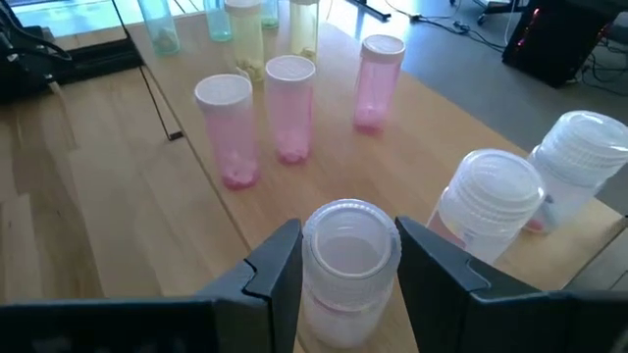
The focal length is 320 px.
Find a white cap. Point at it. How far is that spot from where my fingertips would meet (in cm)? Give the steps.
Where the fingertips would meet: pixel (351, 231), depth ~ 10.9 cm
White cap: pixel (383, 47), depth ~ 18.6 cm
Ahead = object depth - fingertip depth = 18.6 - 10.9 = 7.7 cm
Right of the fingertips ~ 2.6 cm
Down from the fingertips ~ -9.5 cm
Distance = sqrt(ahead**2 + right**2 + down**2) = sqrt(7.7**2 + 2.6**2 + (-9.5)**2) = 12.5 cm
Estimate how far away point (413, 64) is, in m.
2.352
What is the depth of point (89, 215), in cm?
34.1
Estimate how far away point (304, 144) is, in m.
0.199
